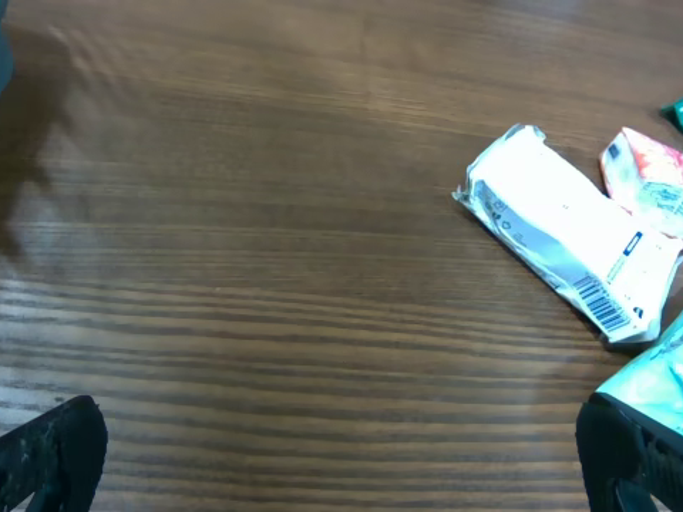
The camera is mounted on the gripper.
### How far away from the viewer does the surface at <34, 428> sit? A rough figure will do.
Looks like 8 cm.

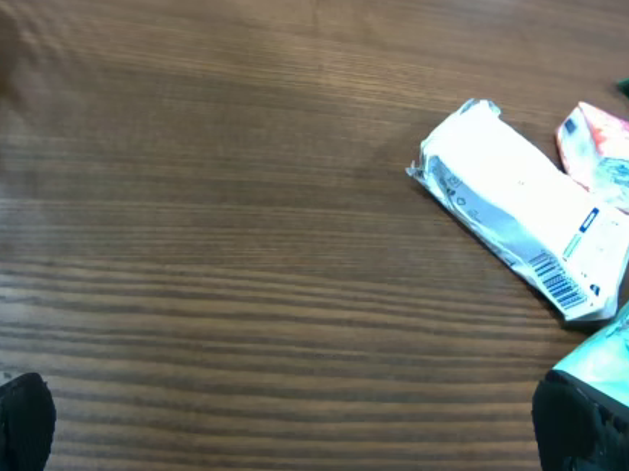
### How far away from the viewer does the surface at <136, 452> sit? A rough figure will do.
Looks like 17 cm.

